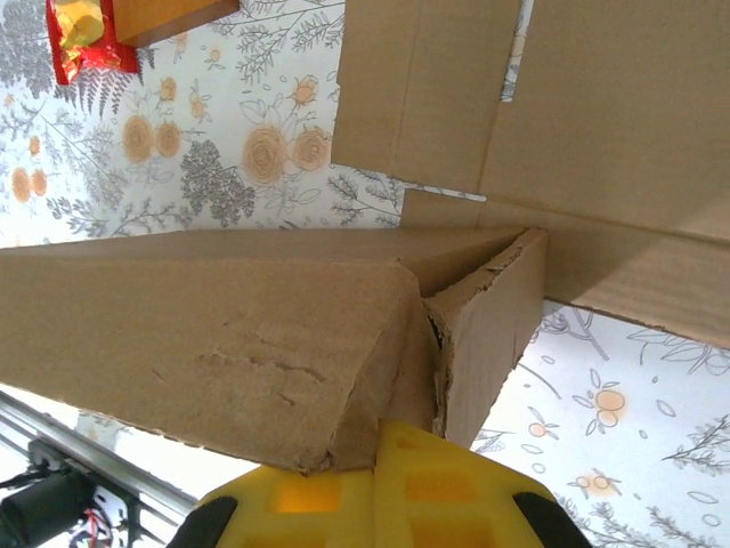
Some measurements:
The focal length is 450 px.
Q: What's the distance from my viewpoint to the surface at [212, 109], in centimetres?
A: 33.9 centimetres
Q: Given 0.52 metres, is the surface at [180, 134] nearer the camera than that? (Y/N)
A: Y
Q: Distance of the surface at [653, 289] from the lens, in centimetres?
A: 21.3 centimetres
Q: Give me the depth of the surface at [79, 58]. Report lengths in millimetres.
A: 384 millimetres
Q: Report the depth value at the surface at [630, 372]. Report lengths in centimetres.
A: 22.3 centimetres
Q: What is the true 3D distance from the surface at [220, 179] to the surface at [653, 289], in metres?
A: 0.295 metres
